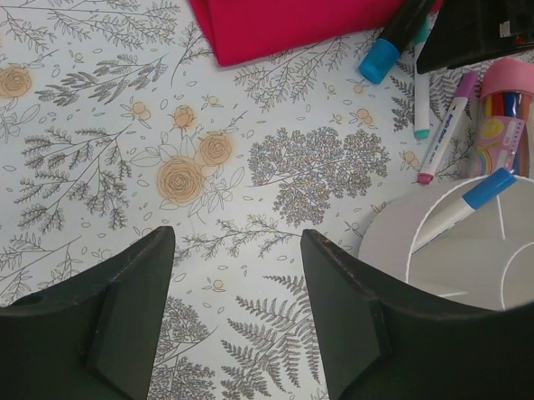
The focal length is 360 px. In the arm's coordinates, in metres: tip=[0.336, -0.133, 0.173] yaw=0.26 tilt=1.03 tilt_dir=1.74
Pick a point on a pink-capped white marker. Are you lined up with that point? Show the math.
Pink-capped white marker: pixel (440, 144)
Where the gripper would land if it went straight down: (211, 241)
Error right in the image ≈ 0.208 m
Error up in the image ≈ 0.091 m
Image right, in the arm's axes = (cos(yaw), sin(yaw)) = (cos(0.26), sin(0.26)) = (0.966, 0.257)
Image up, in the arm's axes = (-sin(yaw), cos(yaw)) = (-0.257, 0.966)
Move = error right * image right + error up * image up = 0.208 * (0.966, 0.257) + 0.091 * (-0.257, 0.966) = (0.178, 0.141) m
Goal = tip + move = (0.336, -0.133) + (0.178, 0.141) = (0.514, 0.008) m
Distance to move = sqrt(0.178^2 + 0.141^2) = 0.227 m
Lined up (within 0.02 m)? 0.227 >= 0.02, so no
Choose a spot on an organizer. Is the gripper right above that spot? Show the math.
Organizer: pixel (480, 264)
Where the gripper would land if it went straight down: (211, 241)
Error right in the image ≈ 0.161 m
Error up in the image ≈ -0.014 m
Image right, in the arm's axes = (cos(yaw), sin(yaw)) = (cos(0.26), sin(0.26)) = (0.966, 0.257)
Image up, in the arm's axes = (-sin(yaw), cos(yaw)) = (-0.257, 0.966)
Move = error right * image right + error up * image up = 0.161 * (0.966, 0.257) + (-0.014) * (-0.257, 0.966) = (0.159, 0.028) m
Goal = tip + move = (0.336, -0.133) + (0.159, 0.028) = (0.495, -0.105) m
Distance to move = sqrt(0.159^2 + 0.028^2) = 0.161 m
Lined up (within 0.02 m)? 0.161 >= 0.02, so no
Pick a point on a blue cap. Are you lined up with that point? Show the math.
Blue cap: pixel (501, 180)
Where the gripper would land if it went straight down: (211, 241)
Error right in the image ≈ 0.176 m
Error up in the image ≈ 0.039 m
Image right, in the arm's axes = (cos(yaw), sin(yaw)) = (cos(0.26), sin(0.26)) = (0.966, 0.257)
Image up, in the arm's axes = (-sin(yaw), cos(yaw)) = (-0.257, 0.966)
Move = error right * image right + error up * image up = 0.176 * (0.966, 0.257) + 0.039 * (-0.257, 0.966) = (0.160, 0.083) m
Goal = tip + move = (0.336, -0.133) + (0.160, 0.083) = (0.496, -0.050) m
Distance to move = sqrt(0.160^2 + 0.083^2) = 0.180 m
Lined up (within 0.02 m)? 0.180 >= 0.02, so no
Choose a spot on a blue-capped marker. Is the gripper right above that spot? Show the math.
Blue-capped marker: pixel (394, 39)
Where the gripper would land if it went straight down: (211, 241)
Error right in the image ≈ 0.159 m
Error up in the image ≈ 0.183 m
Image right, in the arm's axes = (cos(yaw), sin(yaw)) = (cos(0.26), sin(0.26)) = (0.966, 0.257)
Image up, in the arm's axes = (-sin(yaw), cos(yaw)) = (-0.257, 0.966)
Move = error right * image right + error up * image up = 0.159 * (0.966, 0.257) + 0.183 * (-0.257, 0.966) = (0.107, 0.218) m
Goal = tip + move = (0.336, -0.133) + (0.107, 0.218) = (0.443, 0.085) m
Distance to move = sqrt(0.107^2 + 0.218^2) = 0.243 m
Lined up (within 0.02 m)? 0.243 >= 0.02, so no
